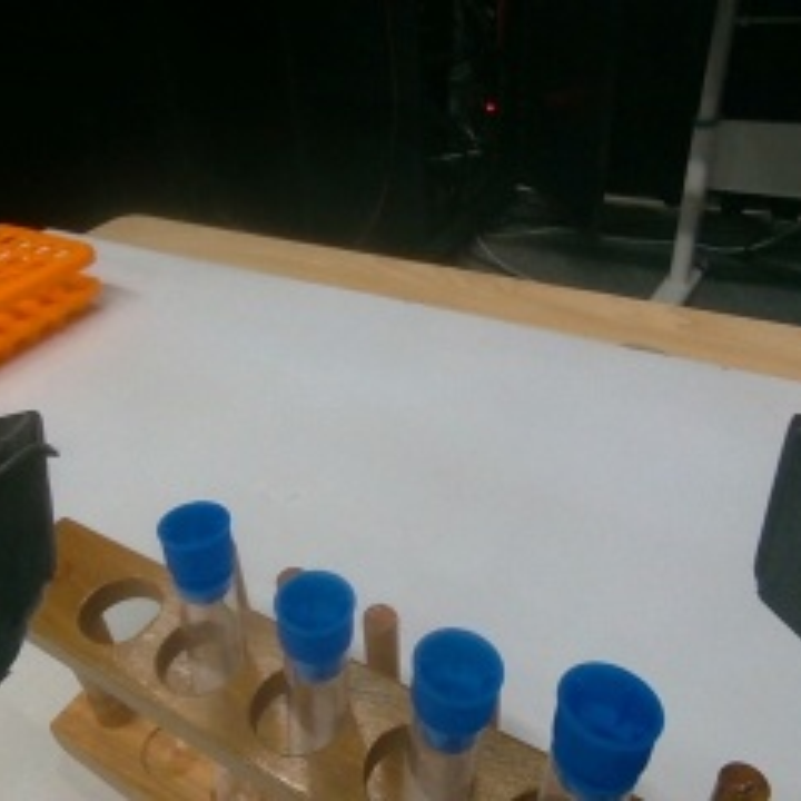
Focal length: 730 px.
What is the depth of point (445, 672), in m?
0.131
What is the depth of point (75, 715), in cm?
24.8
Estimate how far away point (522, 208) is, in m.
2.238
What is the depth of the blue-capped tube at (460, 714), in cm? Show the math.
Actual size ≈ 1.4 cm
Edges: (413, 713), (490, 716)
Apparent size = √((490 - 413)² + (716 - 713)²) = 77 px
Distance = focal length · actual size / apparent size = 730 · 1.4 / 77 = 13.3 cm
